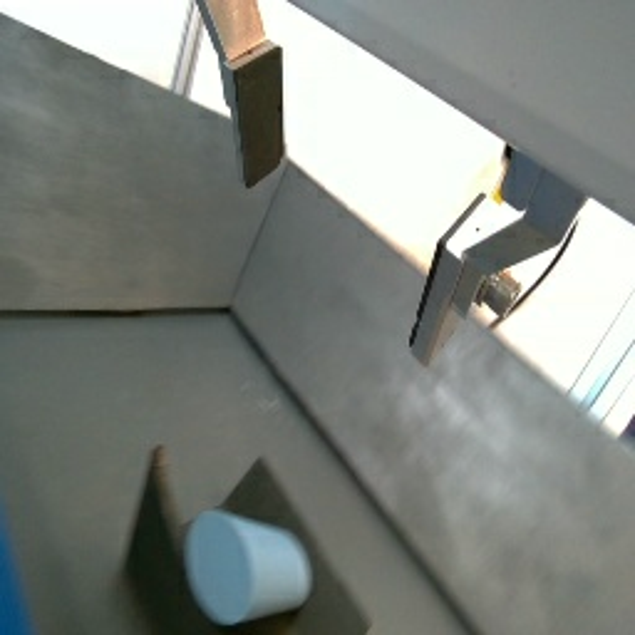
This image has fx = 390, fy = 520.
Q1. How far is point <85, 301> to point <298, 527> in millimetres?
A1. 267

Q2. Does point <85, 301> appear closer to the camera than point <88, 499> in this picture?
A2. No.

Q3. Can you estimate how far point <88, 499> is from point <388, 323> in millimetres?
A3. 331

Q4. Estimate how far point <556, 222> lies from point <78, 613> in the physical scene. Give it in millimetres.
A4. 264

Q5. From where the camera stands, is point <388, 323> or point <105, 522> closer?
A5. point <105, 522>

Q6. What's the camera's distance to point <298, 527> in millimetres?
A6. 280

